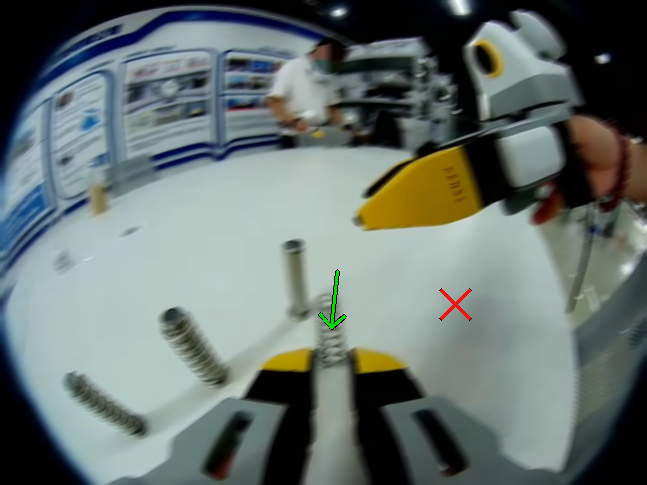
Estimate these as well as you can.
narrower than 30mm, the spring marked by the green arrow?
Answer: Yep
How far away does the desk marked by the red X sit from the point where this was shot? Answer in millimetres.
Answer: 154
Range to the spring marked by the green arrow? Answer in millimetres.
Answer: 137
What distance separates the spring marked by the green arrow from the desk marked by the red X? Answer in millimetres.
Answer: 106
